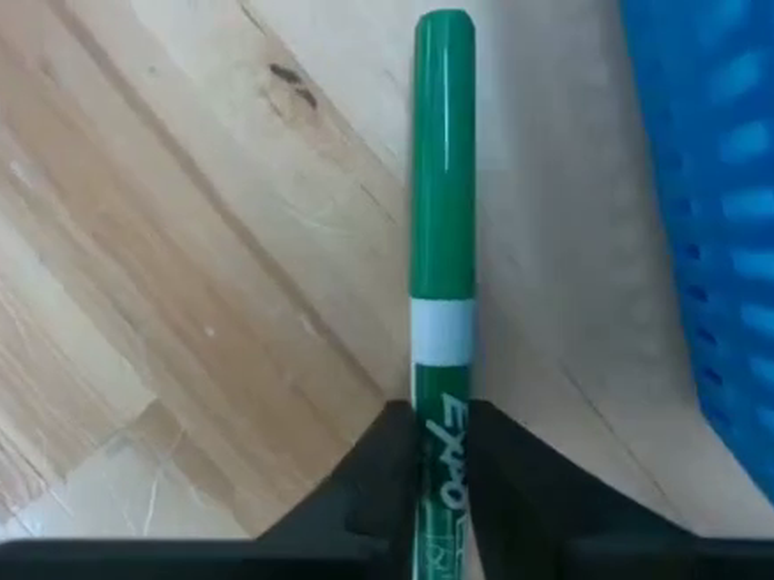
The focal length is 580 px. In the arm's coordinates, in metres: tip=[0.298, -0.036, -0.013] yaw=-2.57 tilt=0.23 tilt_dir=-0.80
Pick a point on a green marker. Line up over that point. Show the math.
Green marker: pixel (440, 266)
Where the gripper would land: (439, 416)
Offset right in the image ≈ -0.001 m
Offset up in the image ≈ 0.029 m
Image right, in the arm's axes = (cos(yaw), sin(yaw)) = (cos(-2.57), sin(-2.57)) = (-0.841, -0.541)
Image up, in the arm's axes = (-sin(yaw), cos(yaw)) = (0.541, -0.841)
Move = offset right * image right + offset up * image up = -0.001 * (-0.841, -0.541) + 0.029 * (0.541, -0.841) = (0.017, -0.024) m
Goal = tip + move = (0.298, -0.036) + (0.017, -0.024) = (0.315, -0.060) m
Distance to move = sqrt(0.017^2 + (-0.024)^2) = 0.029 m
Lined up to begin with (within 0.02 m)? 0.029 >= 0.02, so no
